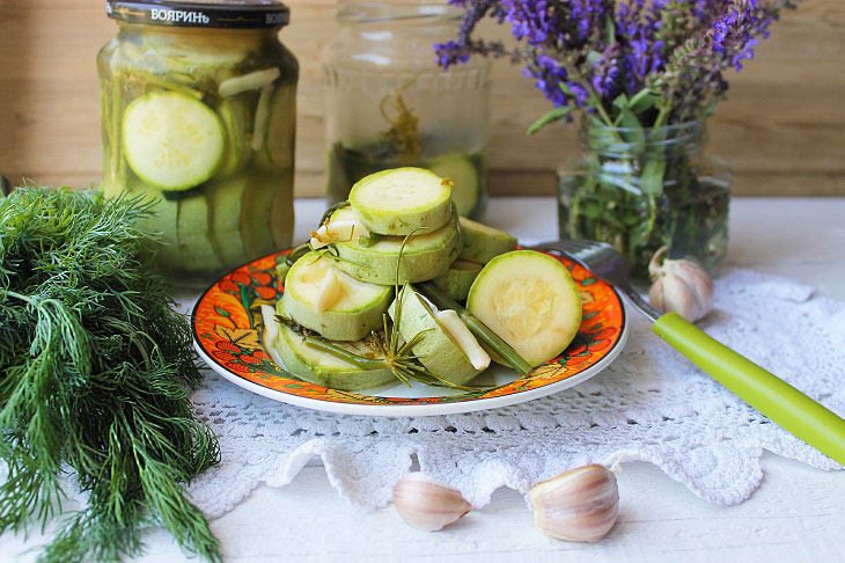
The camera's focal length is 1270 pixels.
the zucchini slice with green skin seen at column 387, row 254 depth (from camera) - 55 centimeters
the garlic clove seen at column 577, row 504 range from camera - 47 centimeters
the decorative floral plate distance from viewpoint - 54 centimeters
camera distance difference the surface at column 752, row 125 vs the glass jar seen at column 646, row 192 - 20 centimeters
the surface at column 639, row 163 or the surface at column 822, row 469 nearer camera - the surface at column 822, row 469
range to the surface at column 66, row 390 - 49 centimeters
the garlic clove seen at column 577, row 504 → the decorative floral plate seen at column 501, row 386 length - 8 centimeters
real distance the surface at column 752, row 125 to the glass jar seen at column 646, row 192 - 24 centimeters
